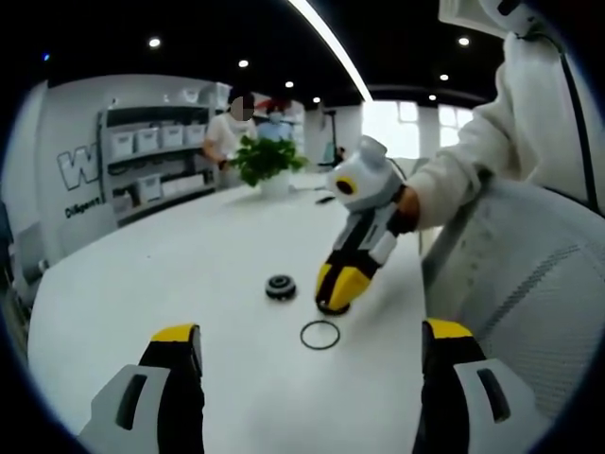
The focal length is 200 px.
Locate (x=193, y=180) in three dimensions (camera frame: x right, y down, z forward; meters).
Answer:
(-1.556, -0.704, 2.352)

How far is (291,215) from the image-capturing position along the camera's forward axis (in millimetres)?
645

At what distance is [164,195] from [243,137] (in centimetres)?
184.5

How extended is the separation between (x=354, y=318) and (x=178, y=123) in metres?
3.05

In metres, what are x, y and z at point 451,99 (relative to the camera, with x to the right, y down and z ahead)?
(3.731, -3.439, 3.360)

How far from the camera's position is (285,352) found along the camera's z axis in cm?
18.4

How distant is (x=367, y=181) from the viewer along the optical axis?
0.21 metres

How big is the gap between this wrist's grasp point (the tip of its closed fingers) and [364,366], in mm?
101

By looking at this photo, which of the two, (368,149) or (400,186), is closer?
(368,149)

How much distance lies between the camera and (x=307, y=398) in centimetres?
13.2

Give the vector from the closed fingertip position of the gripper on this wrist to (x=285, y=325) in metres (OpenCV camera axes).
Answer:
(-0.031, 0.053, 0.105)

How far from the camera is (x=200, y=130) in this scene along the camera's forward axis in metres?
1.97

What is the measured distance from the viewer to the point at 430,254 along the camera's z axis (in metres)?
0.33

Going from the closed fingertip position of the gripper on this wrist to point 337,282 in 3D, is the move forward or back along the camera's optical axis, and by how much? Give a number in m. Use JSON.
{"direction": "forward", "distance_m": 0.086}

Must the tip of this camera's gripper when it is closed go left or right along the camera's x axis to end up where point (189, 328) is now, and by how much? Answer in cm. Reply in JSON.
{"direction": "left", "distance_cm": 6.8}

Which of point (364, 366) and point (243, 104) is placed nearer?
point (364, 366)

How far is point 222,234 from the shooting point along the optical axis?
20.51 inches

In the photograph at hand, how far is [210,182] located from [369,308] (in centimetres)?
302.7

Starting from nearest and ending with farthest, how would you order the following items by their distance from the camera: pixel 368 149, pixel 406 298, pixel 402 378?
pixel 402 378 → pixel 368 149 → pixel 406 298

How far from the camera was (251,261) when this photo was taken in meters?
0.37

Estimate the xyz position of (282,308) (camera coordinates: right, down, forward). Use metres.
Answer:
(-0.034, 0.101, 0.251)

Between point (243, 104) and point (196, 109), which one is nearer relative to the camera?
point (243, 104)

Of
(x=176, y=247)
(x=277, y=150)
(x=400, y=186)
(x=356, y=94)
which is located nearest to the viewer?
(x=400, y=186)

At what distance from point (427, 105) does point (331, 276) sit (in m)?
5.75

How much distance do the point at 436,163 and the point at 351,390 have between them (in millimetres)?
323

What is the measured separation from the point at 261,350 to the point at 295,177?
1.55 m

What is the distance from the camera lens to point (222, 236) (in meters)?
0.50
